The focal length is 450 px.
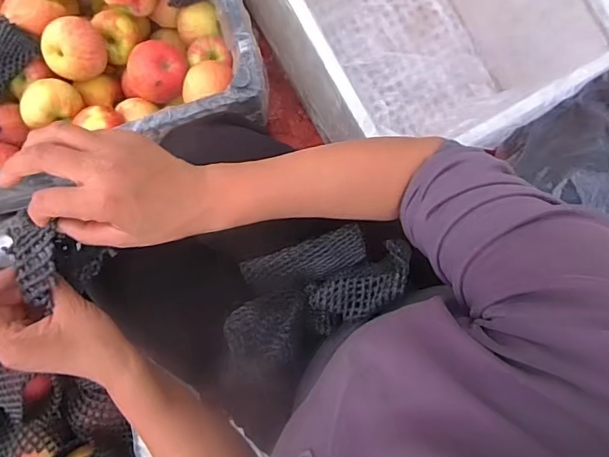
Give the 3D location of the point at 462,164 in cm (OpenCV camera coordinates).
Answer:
(11.9, -4.9, 34.6)

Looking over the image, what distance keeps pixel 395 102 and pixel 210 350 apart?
0.564 m

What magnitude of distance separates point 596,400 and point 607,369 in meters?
0.014

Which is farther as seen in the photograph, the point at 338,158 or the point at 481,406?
the point at 338,158

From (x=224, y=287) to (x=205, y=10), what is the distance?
0.429 m

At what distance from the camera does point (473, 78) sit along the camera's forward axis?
812 millimetres

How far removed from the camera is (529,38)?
67.6 centimetres

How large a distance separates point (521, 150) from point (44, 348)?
697 mm

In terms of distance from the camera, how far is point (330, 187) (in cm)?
38.1

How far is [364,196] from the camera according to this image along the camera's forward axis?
38.8cm

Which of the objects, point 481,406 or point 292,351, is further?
point 292,351

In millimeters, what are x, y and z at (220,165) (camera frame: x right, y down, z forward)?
(-66, -49, 353)

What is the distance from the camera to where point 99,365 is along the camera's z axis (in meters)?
0.340

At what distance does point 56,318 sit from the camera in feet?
1.072

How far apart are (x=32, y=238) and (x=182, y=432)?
200 millimetres

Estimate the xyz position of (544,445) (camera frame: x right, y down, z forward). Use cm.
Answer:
(10.7, 9.7, 20.4)

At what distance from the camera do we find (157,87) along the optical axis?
608mm

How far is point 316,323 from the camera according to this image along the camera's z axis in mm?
461

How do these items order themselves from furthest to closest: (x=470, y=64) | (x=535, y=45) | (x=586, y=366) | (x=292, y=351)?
(x=470, y=64) > (x=535, y=45) > (x=292, y=351) > (x=586, y=366)

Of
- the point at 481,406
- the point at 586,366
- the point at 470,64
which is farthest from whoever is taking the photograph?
the point at 470,64

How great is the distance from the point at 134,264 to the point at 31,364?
0.429ft

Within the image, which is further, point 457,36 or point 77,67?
point 457,36

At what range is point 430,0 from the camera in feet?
2.697
